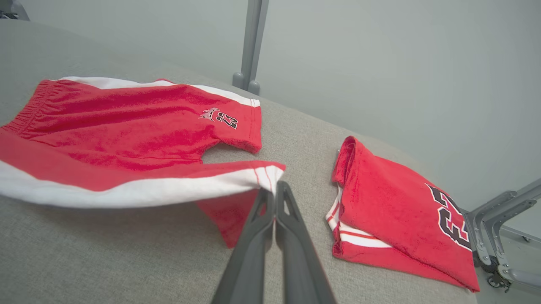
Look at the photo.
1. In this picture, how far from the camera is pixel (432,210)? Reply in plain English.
Maybe 276 mm.
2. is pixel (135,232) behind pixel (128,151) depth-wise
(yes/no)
no
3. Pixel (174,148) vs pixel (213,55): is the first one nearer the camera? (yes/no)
yes
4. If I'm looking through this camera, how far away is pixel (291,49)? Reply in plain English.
The depth is 609 mm.
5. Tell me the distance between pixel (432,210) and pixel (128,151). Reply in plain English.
The distance is about 392 mm.
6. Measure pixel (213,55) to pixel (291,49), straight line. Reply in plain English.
Looks like 278 mm.
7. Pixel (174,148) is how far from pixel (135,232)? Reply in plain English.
Close to 105 mm.
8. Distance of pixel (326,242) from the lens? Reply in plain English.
237 mm, roughly.
